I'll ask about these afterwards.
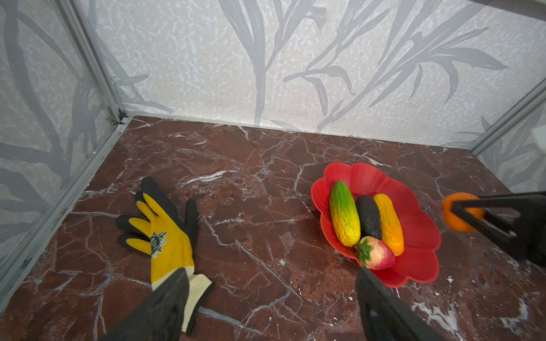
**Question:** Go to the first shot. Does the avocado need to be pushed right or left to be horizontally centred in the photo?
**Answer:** left

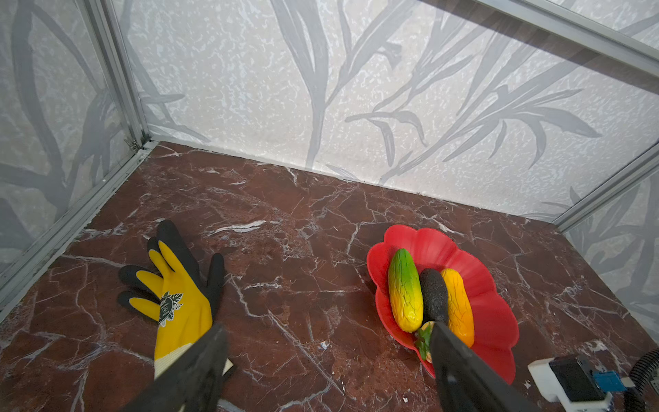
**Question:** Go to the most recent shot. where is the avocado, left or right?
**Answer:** right

